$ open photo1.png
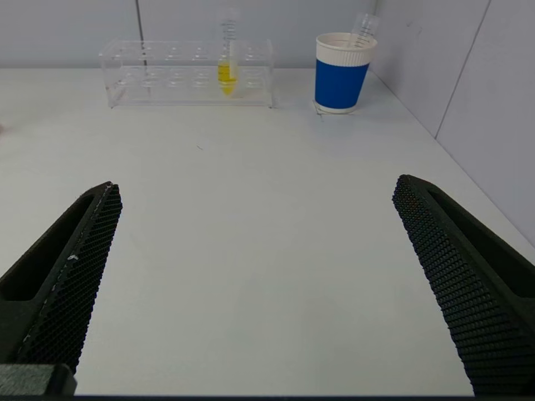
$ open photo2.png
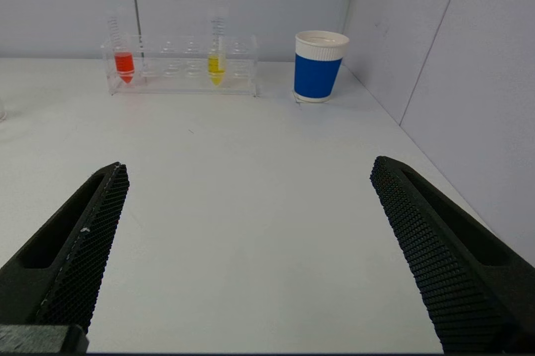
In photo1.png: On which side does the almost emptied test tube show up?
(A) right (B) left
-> A
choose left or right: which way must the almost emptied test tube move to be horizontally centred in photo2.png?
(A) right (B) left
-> A
